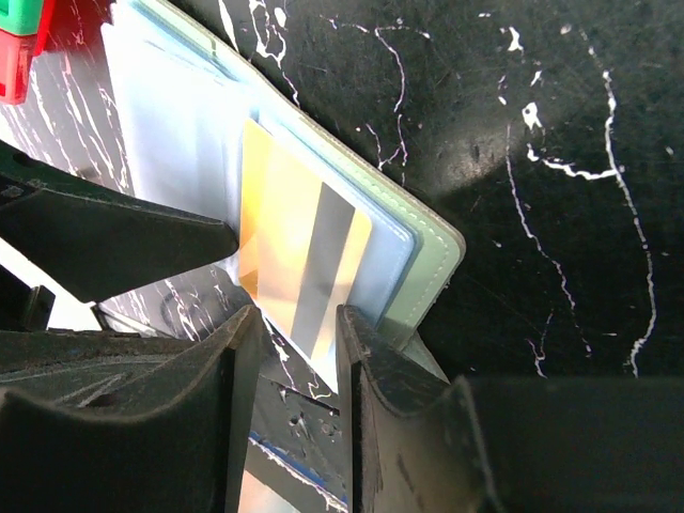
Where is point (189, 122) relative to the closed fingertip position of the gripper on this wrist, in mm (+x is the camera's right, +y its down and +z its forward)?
(-40, -67, 16)

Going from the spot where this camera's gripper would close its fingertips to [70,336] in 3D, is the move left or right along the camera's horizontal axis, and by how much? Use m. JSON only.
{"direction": "left", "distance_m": 0.059}

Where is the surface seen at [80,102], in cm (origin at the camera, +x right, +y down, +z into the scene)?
(-16.6, -9.8, 28.5)

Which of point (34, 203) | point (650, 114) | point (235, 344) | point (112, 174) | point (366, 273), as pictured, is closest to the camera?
point (650, 114)

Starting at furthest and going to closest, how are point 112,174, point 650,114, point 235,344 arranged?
point 112,174
point 235,344
point 650,114

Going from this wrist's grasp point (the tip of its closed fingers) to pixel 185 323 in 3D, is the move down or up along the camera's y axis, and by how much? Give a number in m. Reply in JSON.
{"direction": "down", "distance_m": 0.029}

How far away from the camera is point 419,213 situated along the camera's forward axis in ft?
0.37

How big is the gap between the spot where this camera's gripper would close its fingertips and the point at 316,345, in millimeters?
31

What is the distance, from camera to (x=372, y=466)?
79 mm

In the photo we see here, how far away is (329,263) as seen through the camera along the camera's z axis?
0.14 meters

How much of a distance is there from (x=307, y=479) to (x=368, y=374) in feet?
0.73

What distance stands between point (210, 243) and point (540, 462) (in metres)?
0.17

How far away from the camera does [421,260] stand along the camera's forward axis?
0.12 meters

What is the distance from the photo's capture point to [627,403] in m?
0.03

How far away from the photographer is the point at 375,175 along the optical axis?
118 millimetres

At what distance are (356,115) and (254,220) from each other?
0.06 metres

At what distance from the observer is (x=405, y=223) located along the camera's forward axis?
0.12m

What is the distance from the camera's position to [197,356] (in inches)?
3.80

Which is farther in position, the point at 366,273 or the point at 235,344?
the point at 366,273

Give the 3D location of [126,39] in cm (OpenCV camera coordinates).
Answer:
(-7.7, -7.8, 16.2)

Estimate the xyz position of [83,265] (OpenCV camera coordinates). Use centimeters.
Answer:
(-10.4, 0.4, 18.0)

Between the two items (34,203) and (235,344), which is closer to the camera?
(235,344)

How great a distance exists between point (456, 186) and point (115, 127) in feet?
0.73

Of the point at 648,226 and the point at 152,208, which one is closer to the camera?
the point at 648,226

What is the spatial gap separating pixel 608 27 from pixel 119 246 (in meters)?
0.17

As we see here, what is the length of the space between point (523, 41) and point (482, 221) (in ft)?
0.12

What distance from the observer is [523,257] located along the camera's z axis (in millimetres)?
101
